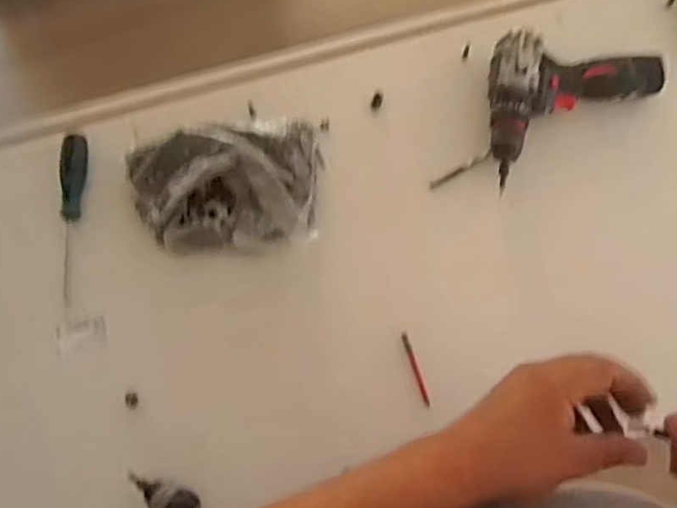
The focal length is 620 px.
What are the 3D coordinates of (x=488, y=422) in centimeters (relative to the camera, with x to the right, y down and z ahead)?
(10.3, 11.5, 42.0)

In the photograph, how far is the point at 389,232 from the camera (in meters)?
0.760

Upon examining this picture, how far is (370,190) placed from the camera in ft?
2.558

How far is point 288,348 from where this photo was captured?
2.344 ft

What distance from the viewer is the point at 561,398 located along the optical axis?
0.411 metres

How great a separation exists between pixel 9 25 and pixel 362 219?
5.298 ft

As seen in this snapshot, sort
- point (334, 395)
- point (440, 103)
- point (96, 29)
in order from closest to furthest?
point (334, 395), point (440, 103), point (96, 29)

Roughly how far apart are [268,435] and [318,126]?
0.385 metres

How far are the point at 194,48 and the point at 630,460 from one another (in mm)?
2230

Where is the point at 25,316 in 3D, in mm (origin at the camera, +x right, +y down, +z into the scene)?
(-424, 84, 859)

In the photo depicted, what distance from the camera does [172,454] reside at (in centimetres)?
69.3

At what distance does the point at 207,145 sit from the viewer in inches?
31.71

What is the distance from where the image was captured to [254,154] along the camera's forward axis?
751mm

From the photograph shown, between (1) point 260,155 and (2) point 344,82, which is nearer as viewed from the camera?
(1) point 260,155

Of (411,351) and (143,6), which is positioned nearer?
(411,351)

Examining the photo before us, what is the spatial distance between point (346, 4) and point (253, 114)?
1.788 m

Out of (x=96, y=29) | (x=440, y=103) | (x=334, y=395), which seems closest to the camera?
(x=334, y=395)

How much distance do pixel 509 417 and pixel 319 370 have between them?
33.1cm

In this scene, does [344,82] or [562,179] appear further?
[344,82]

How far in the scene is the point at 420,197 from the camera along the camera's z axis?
0.773m

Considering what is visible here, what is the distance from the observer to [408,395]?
2.342 ft

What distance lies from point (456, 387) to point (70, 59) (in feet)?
6.001

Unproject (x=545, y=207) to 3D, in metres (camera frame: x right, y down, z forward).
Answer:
(0.253, -0.057, 0.746)
